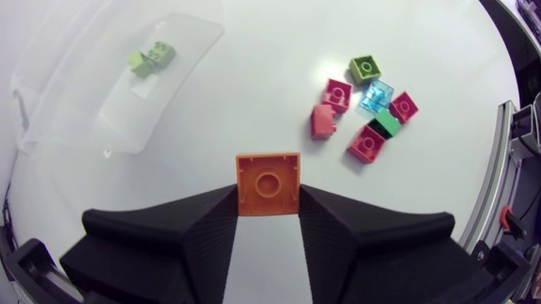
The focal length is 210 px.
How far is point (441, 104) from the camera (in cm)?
24.2
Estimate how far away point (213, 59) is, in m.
0.280
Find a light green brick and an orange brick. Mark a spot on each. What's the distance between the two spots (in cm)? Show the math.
Light green brick: pixel (154, 56), depth: about 23.0 cm
Orange brick: pixel (269, 184), depth: about 10.3 cm
Difference in the image plane: about 19.0 cm
Depth difference = 23.0 - 10.3 = 12.7 cm
Distance = sqrt(difference in the image plane^2 + depth difference^2) = sqrt(19.0^2 + 12.7^2) = 22.9 cm
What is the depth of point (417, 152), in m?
0.229
